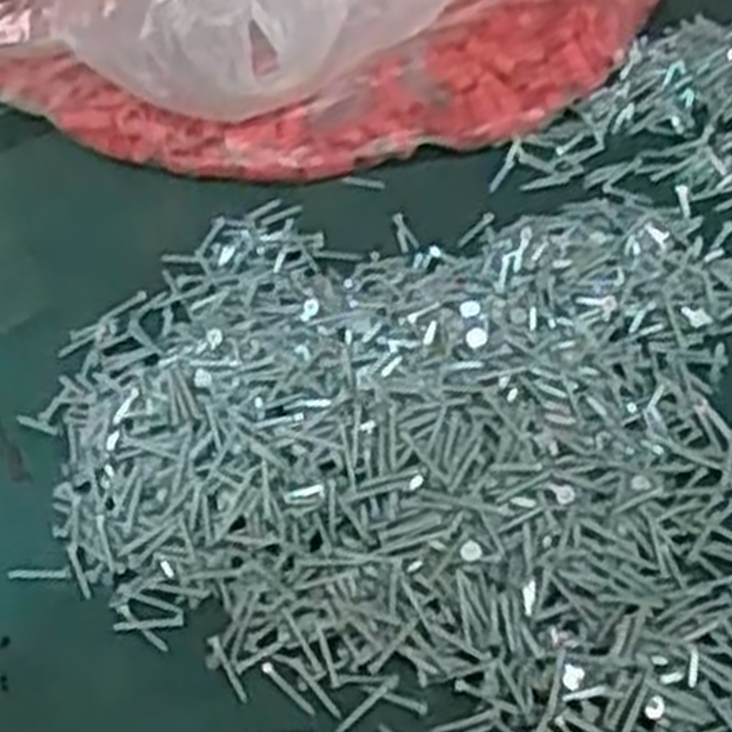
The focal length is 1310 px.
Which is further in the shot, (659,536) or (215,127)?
(215,127)

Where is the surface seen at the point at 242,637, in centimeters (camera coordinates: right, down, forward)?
(-3.6, 8.0, 38.2)

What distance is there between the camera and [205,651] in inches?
14.97

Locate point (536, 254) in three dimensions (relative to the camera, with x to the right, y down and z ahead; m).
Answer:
(0.062, -0.041, 0.486)

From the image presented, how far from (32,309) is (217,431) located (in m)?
0.133

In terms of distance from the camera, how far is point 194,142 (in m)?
0.574

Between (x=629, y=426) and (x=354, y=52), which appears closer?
(x=629, y=426)

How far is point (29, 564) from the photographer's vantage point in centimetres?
41.5

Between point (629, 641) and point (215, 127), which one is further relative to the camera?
point (215, 127)

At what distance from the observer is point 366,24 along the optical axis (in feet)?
1.831

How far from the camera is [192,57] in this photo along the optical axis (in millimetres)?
501

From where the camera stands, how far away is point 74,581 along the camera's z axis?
409 millimetres

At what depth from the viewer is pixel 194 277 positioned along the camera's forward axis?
0.518m

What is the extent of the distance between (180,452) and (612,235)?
19.2 cm

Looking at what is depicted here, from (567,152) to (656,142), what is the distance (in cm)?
3.8

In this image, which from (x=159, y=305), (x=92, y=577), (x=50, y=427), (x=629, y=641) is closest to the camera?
(x=629, y=641)

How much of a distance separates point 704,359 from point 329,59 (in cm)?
20.9

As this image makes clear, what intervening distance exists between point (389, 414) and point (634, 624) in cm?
9.6

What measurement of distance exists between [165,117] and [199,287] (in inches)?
3.98

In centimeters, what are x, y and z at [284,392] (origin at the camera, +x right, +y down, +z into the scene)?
(-2.6, 0.9, 42.1)

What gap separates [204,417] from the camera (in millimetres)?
422

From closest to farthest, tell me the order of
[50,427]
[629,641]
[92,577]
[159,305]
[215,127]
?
[629,641]
[92,577]
[50,427]
[159,305]
[215,127]

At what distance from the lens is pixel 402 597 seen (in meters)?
0.380
